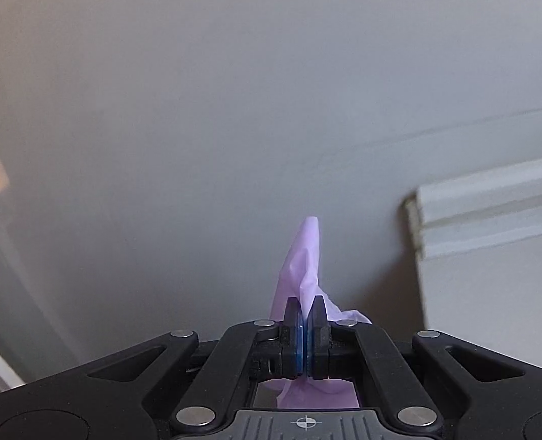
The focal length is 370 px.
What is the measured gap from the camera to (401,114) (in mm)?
297

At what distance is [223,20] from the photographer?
29.0 centimetres

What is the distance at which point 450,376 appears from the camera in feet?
0.206

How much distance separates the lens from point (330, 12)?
0.875 feet

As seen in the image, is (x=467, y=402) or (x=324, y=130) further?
(x=324, y=130)

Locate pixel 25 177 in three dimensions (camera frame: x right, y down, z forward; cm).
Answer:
(-33.4, -5.4, 43.0)

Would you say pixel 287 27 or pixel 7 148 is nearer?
pixel 287 27

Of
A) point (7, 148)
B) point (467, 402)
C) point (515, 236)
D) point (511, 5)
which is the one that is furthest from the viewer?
point (7, 148)

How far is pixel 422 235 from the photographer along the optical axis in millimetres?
328

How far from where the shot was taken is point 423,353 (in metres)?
0.076

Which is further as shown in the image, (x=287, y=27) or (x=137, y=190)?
(x=137, y=190)

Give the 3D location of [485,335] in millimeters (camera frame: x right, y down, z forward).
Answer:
(150, 84, 229)

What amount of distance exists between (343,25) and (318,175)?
0.456 feet

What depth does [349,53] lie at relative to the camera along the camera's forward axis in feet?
0.924

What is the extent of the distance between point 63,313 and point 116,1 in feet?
1.628

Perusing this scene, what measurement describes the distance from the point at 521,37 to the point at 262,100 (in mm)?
233

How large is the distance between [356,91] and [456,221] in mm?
147

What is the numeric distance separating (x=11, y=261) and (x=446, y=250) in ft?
2.096

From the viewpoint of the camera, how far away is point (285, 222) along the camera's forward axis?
15.32 inches

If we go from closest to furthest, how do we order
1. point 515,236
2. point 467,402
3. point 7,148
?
point 467,402, point 515,236, point 7,148

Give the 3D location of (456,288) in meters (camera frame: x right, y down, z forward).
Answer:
(0.151, 0.058, 0.281)

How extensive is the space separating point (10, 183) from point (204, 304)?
1.076 ft

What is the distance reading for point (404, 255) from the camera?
373mm
